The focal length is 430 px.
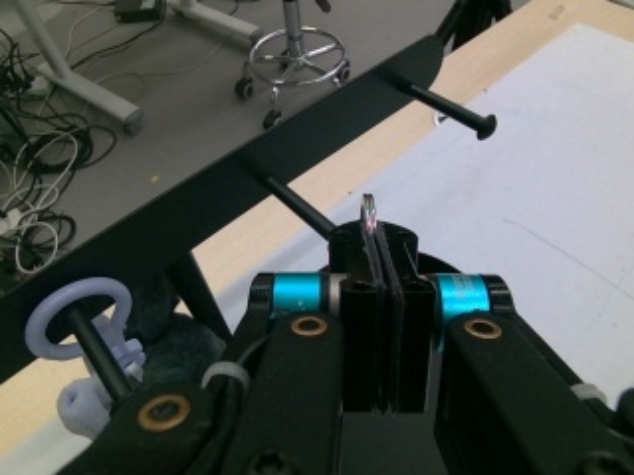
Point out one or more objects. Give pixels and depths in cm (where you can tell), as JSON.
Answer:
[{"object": "lavender ring", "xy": [56, 317]}, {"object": "black crossbar", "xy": [205, 194], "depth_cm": 12.7}, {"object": "thin silver ring", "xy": [367, 210]}]

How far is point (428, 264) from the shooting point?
296 mm

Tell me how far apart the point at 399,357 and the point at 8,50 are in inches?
83.19

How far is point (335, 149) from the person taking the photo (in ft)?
0.51

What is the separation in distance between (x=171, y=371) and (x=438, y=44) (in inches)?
6.23

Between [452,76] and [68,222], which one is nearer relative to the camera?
[452,76]

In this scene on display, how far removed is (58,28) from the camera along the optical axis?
182.5 cm

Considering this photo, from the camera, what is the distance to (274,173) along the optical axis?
14.1 cm

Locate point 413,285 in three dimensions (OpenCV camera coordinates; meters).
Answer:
(0.018, 0.009, 0.082)

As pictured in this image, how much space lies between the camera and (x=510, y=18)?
56.4cm

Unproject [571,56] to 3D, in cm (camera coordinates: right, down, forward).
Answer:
(28.9, -20.6, 47.6)

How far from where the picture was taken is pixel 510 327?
68 mm

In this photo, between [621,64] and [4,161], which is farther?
[4,161]

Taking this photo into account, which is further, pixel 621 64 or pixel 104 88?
pixel 104 88

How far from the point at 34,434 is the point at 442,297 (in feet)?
0.97

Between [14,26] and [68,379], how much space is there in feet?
6.91

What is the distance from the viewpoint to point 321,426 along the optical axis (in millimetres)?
49

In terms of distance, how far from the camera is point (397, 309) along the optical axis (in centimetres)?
7.9
